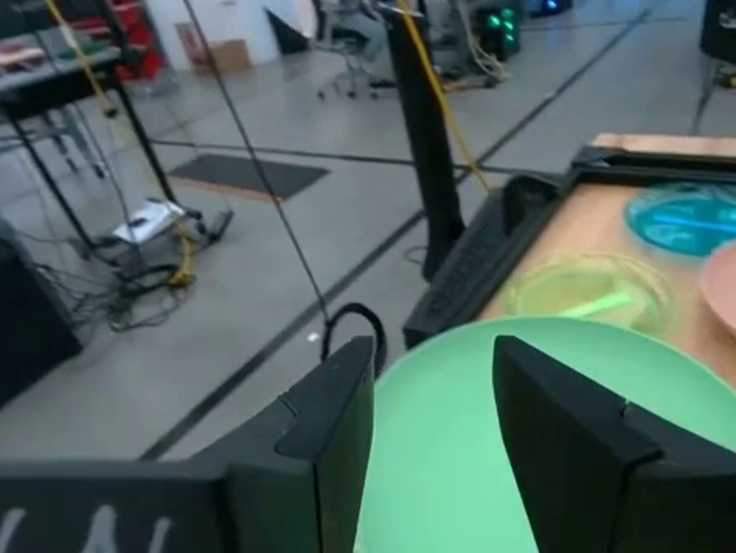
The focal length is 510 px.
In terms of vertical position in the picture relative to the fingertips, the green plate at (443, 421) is further down.
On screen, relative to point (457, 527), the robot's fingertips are higher.
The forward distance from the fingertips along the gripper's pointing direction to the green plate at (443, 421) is 18.5cm.
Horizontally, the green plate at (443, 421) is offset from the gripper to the right.
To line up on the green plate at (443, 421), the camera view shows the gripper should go down.
